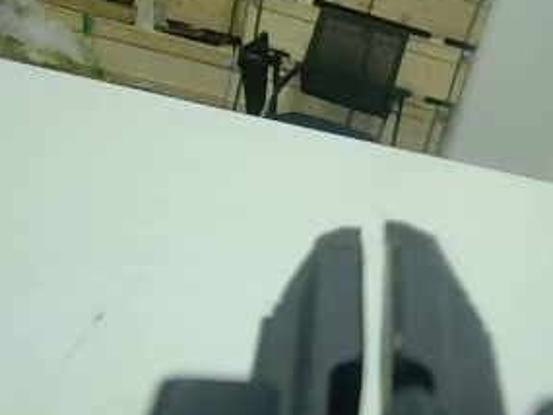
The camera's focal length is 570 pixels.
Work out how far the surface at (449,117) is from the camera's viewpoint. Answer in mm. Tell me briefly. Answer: The surface at (449,117) appears at a camera distance of 2784 millimetres.
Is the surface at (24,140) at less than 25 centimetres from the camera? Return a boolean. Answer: False
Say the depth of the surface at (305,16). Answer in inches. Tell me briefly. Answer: Looking through the camera, the surface at (305,16) is about 107.5 inches away.
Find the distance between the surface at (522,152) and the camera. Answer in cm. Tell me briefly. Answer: Looking through the camera, the surface at (522,152) is about 268.9 centimetres away.
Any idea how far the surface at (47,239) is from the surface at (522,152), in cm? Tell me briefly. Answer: The straight-line distance between the surface at (47,239) and the surface at (522,152) is 274.4 centimetres.
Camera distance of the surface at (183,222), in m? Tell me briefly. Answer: The surface at (183,222) lies at roughly 0.336 metres from the camera.
